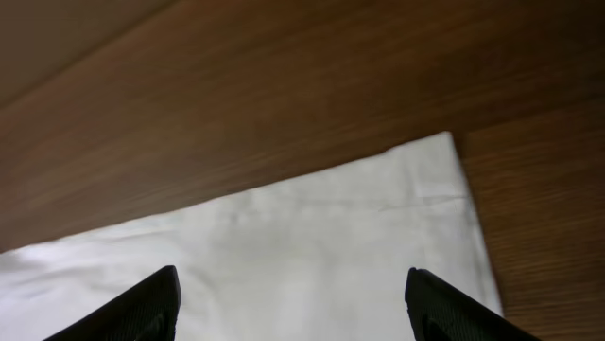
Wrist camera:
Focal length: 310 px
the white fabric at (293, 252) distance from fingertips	113 mm
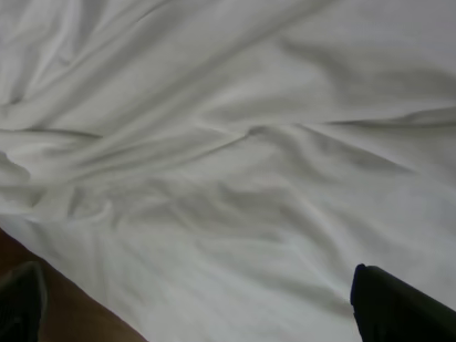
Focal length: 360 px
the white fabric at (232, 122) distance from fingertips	136 mm
